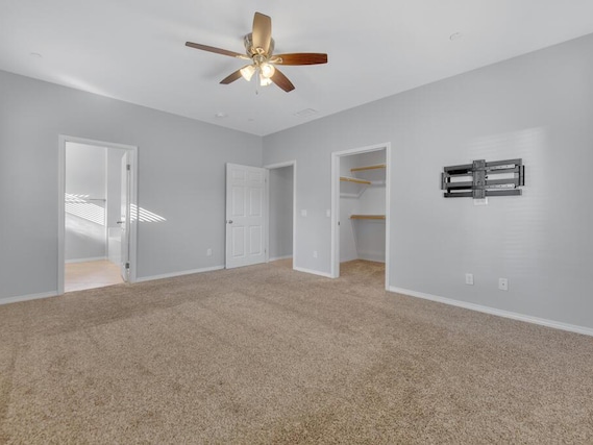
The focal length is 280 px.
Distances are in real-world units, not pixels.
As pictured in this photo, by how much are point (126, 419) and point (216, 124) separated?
15.8 ft

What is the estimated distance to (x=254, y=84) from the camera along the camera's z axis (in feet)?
12.0

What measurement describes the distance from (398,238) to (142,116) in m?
4.31

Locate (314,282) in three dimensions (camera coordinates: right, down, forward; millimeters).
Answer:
(278, 939, 4370)

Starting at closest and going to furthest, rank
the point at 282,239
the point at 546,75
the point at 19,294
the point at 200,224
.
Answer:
1. the point at 546,75
2. the point at 19,294
3. the point at 200,224
4. the point at 282,239

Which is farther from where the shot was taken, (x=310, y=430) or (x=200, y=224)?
(x=200, y=224)

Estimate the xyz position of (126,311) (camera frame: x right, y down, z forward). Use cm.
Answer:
(-188, 98, 313)

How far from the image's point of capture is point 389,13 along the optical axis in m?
2.34

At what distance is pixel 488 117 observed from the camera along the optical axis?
10.2 feet

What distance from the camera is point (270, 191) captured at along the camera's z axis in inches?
247

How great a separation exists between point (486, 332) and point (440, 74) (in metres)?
2.89

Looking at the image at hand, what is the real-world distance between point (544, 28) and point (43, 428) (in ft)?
15.0

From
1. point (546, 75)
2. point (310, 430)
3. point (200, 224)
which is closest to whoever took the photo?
point (310, 430)

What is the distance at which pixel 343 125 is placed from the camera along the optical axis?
4546 millimetres

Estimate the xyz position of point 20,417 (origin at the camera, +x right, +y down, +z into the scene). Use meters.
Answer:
(-1.46, 1.03, 1.50)

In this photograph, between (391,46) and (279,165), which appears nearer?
(391,46)

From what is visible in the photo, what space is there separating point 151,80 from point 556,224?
479 centimetres

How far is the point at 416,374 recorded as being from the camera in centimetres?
191

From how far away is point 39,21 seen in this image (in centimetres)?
248

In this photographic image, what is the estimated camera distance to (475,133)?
321cm

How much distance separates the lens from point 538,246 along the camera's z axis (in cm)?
283

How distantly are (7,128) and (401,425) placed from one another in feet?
16.1

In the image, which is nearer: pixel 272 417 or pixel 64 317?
pixel 272 417
